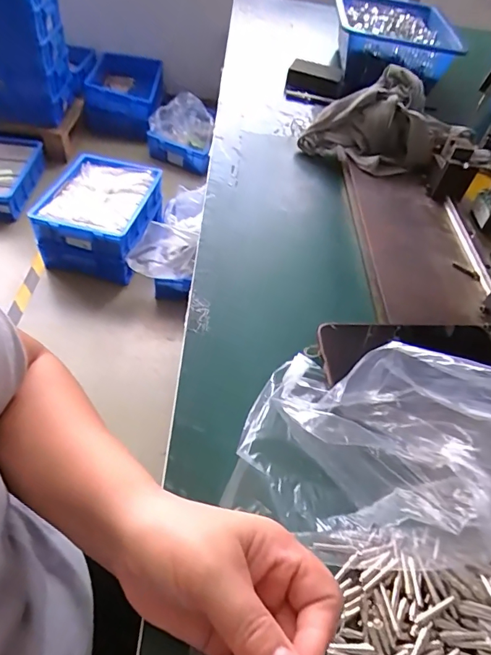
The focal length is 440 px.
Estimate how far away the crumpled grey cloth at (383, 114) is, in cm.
63.1
